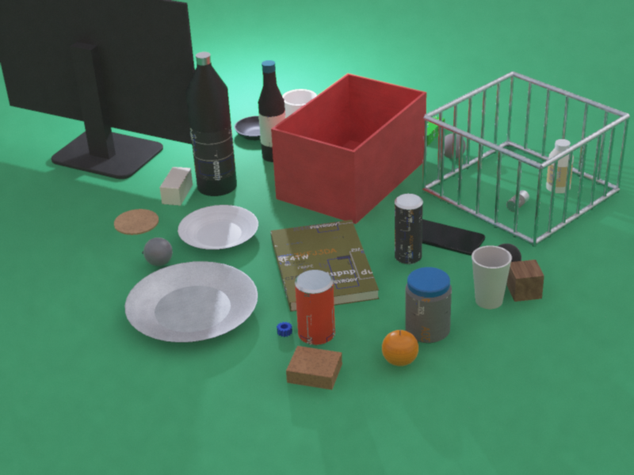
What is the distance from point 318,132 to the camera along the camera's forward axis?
236.7cm

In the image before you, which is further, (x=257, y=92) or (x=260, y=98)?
(x=257, y=92)

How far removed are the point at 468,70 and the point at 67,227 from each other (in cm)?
114.5

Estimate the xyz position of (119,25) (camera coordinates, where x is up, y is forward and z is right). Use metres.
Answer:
(0.447, 2.271, -0.417)

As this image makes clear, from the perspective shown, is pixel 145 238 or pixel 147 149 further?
pixel 147 149

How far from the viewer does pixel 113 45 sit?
2307mm

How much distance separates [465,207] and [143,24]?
2.523ft

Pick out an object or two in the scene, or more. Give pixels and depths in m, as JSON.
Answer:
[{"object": "bottle", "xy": [211, 130], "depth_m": 2.235}, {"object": "plate", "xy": [191, 302], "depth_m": 2.007}]

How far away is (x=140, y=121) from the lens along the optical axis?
238.9 centimetres

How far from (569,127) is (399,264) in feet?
2.239

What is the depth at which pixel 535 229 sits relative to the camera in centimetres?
209.5

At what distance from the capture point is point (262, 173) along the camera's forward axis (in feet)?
7.862

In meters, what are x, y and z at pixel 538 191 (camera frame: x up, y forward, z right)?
(0.088, 2.046, 0.421)

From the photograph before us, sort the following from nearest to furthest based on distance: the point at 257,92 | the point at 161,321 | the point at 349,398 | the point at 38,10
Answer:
the point at 349,398 < the point at 161,321 < the point at 38,10 < the point at 257,92

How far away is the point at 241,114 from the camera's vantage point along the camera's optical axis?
103.90 inches

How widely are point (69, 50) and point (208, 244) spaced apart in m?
0.577

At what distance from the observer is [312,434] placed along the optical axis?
67.38 inches

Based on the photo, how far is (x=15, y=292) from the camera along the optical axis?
6.763 ft
